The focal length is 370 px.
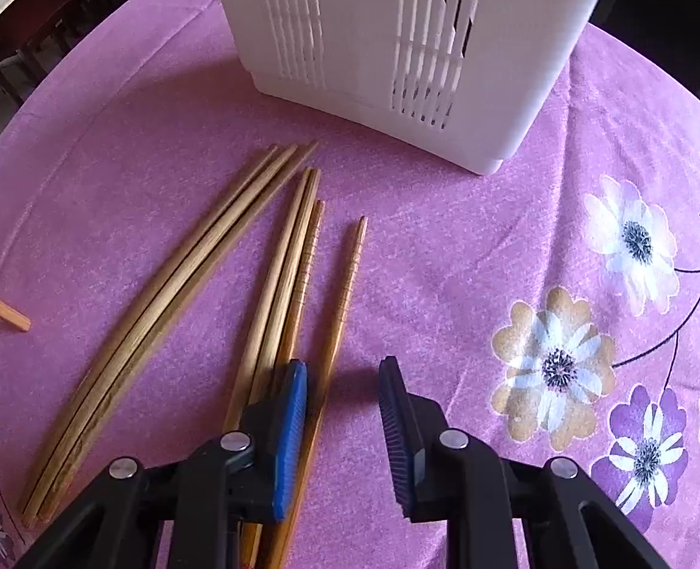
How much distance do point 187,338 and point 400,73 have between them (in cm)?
13.0

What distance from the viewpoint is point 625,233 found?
0.478 ft

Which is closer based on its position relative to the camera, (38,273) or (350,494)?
(350,494)

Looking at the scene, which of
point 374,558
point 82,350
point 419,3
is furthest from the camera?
point 82,350

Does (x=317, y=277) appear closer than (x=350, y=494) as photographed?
No

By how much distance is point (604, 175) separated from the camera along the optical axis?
0.511ft

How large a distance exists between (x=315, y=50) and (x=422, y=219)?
0.269ft

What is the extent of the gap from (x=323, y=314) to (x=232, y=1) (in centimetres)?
13.5

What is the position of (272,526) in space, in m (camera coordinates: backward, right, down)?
(-0.111, -0.027, 0.088)

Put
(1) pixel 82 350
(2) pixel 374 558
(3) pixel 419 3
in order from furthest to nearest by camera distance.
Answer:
(1) pixel 82 350 > (2) pixel 374 558 > (3) pixel 419 3

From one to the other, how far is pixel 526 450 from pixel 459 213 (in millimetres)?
100

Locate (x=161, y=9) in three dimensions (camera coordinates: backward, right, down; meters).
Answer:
(-0.214, -0.156, -0.232)

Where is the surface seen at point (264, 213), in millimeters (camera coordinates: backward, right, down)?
(-150, -36, -30)

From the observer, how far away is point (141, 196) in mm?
154

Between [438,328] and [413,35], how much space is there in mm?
104

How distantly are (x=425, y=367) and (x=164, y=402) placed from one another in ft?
0.332

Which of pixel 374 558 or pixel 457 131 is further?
pixel 457 131

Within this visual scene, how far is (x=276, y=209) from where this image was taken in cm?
15.0

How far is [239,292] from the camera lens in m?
0.139

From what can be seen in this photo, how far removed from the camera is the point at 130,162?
161mm

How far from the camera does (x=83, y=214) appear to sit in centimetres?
15.3

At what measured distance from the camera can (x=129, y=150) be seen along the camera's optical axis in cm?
16.4

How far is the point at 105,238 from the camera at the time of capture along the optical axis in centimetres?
14.8
